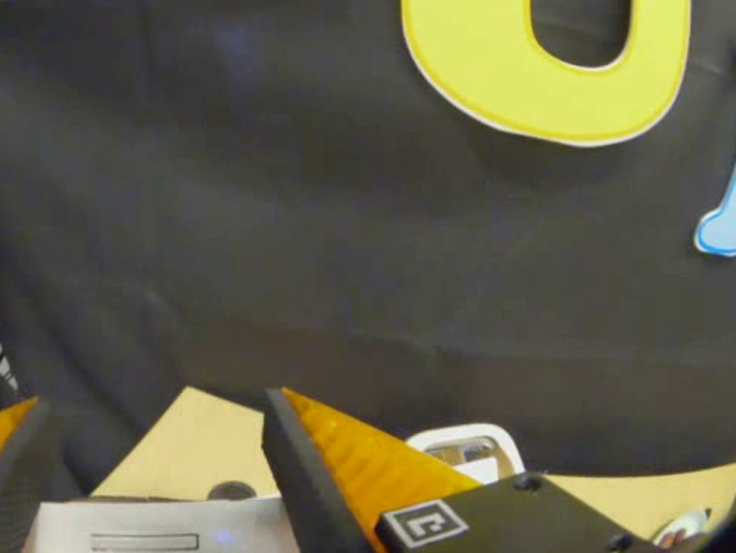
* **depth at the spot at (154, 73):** 38 centimeters.
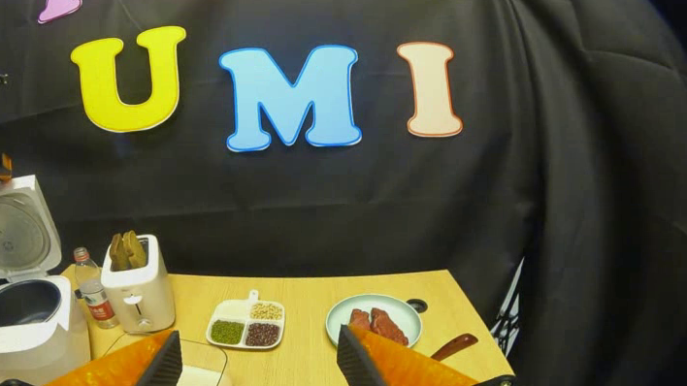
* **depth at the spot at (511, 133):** 84 centimeters.
